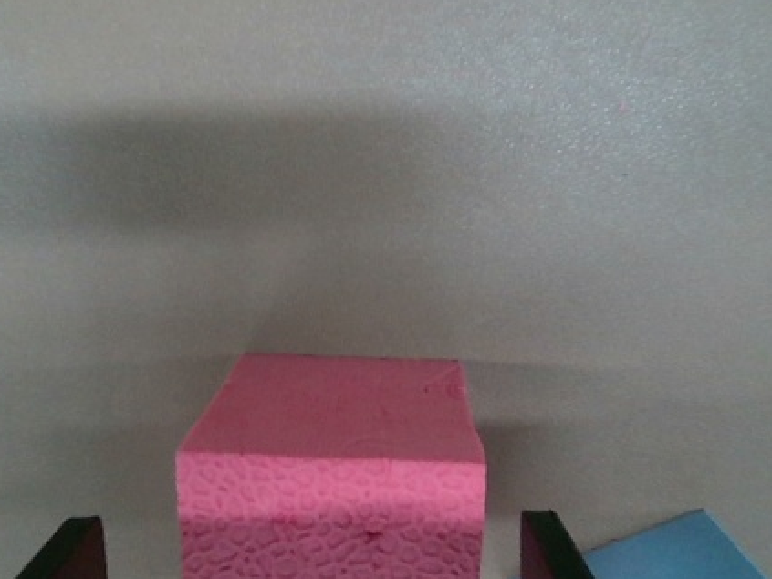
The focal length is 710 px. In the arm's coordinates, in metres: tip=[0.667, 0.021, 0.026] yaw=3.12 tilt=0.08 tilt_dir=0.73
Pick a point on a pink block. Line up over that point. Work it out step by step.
Pink block: pixel (333, 472)
Where the gripper would land: (313, 526)
Offset right in the image ≈ 0.007 m
Offset up in the image ≈ 0.027 m
Image right, in the arm's axes = (cos(yaw), sin(yaw)) = (cos(3.12), sin(3.12)) = (-1.000, 0.022)
Image up, in the arm's axes = (-sin(yaw), cos(yaw)) = (-0.022, -1.000)
Move = offset right · image right + offset up · image up = 0.007 · (-1.000, 0.022) + 0.027 · (-0.022, -1.000) = (-0.008, -0.027) m
New position = tip + move = (0.667, 0.021) + (-0.008, -0.027) = (0.659, -0.006) m
Length of the move = √((-0.008)² + (-0.027)²) = 0.028 m
Lined up to begin with (within 0.02 m)? 0.028 ≥ 0.02, so no
